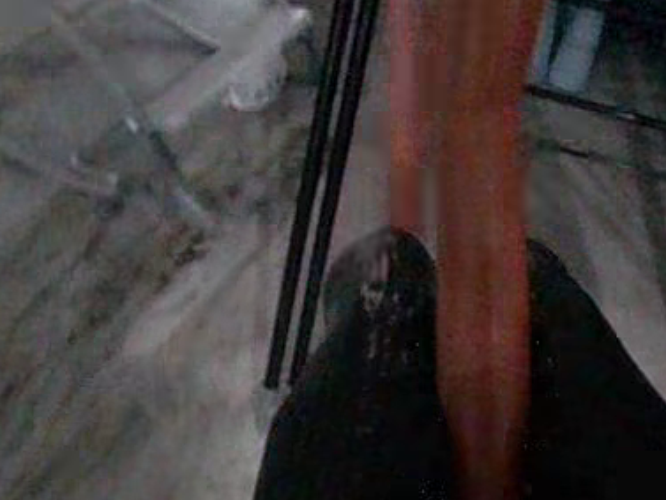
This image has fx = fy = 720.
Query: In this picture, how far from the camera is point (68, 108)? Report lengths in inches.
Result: 45.9 in.
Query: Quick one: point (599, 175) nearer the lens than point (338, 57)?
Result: No.
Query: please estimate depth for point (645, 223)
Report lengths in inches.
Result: 42.9 in.
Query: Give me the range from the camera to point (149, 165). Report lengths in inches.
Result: 43.1 in.
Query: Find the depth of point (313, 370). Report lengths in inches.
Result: 2.5 in.
